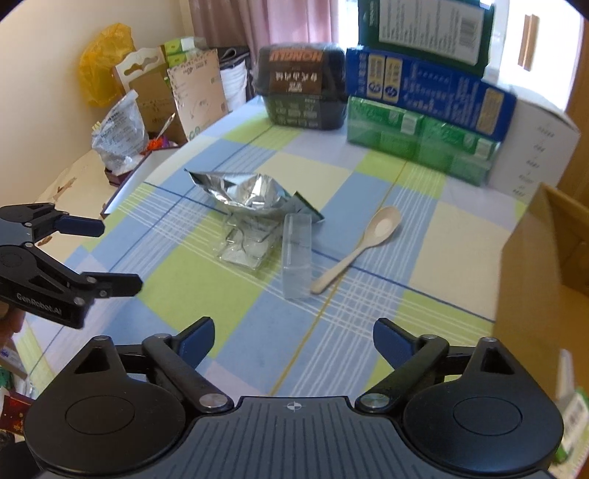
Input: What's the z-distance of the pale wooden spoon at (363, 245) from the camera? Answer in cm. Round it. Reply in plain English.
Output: The camera sees the pale wooden spoon at (363, 245) at a depth of 34 centimetres.
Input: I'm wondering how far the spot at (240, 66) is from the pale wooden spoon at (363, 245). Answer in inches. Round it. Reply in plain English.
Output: In the real scene, the pale wooden spoon at (363, 245) and the spot at (240, 66) are separated by 53 inches, point to point.
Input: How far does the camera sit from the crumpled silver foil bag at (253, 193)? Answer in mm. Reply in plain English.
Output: Along the camera's viewing axis, the crumpled silver foil bag at (253, 193) is 340 millimetres out.
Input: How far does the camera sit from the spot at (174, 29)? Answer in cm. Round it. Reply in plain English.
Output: The estimated depth of the spot at (174, 29) from the camera is 126 centimetres.
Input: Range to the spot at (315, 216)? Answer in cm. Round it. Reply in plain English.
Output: The depth of the spot at (315, 216) is 35 centimetres.
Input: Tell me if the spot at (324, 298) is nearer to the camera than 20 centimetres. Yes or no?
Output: no
